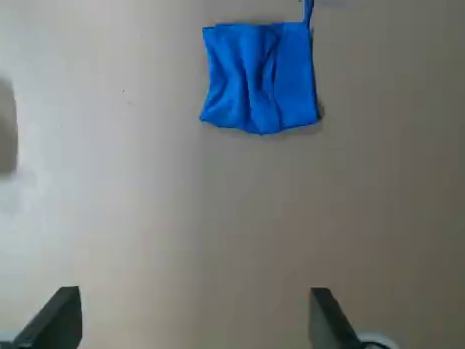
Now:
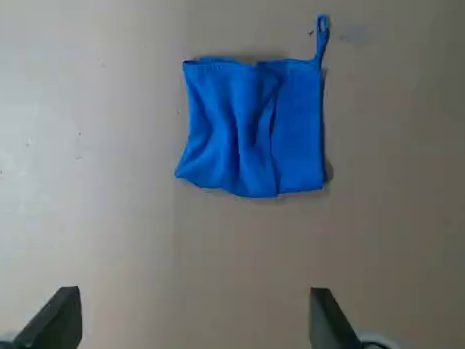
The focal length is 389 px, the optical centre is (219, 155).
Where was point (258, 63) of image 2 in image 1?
[260, 26]
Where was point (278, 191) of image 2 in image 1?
[281, 127]
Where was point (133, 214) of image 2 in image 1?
[167, 155]
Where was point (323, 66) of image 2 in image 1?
[311, 26]
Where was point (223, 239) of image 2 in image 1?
[240, 171]
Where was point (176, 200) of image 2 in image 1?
[201, 141]
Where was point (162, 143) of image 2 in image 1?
[188, 95]
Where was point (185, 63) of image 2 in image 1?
[204, 29]
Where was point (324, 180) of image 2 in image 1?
[317, 116]
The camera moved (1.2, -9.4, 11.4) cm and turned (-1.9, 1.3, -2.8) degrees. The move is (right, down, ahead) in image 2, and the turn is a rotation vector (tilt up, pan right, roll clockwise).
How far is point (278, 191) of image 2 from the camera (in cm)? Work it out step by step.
Match in image 1: (281, 127)
Lens distortion: small
With the camera's turn undone = (281, 127) rotated by (1.9, -1.3, 2.8) degrees = (274, 117)
Shift in y = 117 - 191 = -74 px
Pixels from centre = 117 - 155 = -38 px
Depth = (focal length * move down - pixels from centre * move ahead) / shift = (389 * (-9.4) - (-38) * 11.4) / (-74) = (-3656.6 - (-433.2)) / (-74) = -3223.4 / (-74) = 43.6 cm
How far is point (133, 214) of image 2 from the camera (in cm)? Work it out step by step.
Match in image 1: (167, 155)
Lens distortion: small
With the camera's turn undone = (167, 155) rotated by (1.9, -1.3, 2.8) degrees = (158, 139)
Shift in y = 139 - 214 = -75 px
Pixels from centre = 139 - 155 = -16 px
Depth = (focal length * move down - pixels from centre * move ahead) / shift = (389 * (-9.4) - (-16) * 11.4) / (-75) = (-3656.6 - (-182.4)) / (-75) = -3474.2 / (-75) = 46.3 cm
